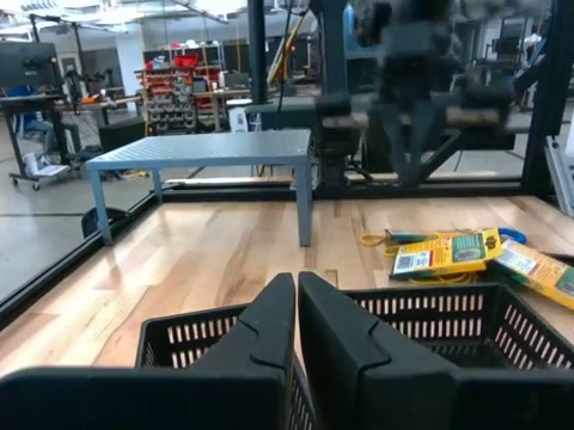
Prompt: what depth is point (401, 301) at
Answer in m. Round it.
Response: Close to 0.35 m.

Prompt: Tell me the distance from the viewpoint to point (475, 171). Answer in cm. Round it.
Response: It's roughly 80 cm from the lens.

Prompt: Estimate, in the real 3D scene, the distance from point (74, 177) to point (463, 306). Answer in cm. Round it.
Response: About 413 cm apart.

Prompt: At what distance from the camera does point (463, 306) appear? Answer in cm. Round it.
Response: The camera is 35 cm from point (463, 306).

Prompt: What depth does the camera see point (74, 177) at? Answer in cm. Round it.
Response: Looks like 376 cm.

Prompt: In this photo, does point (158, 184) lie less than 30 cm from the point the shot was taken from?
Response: No.

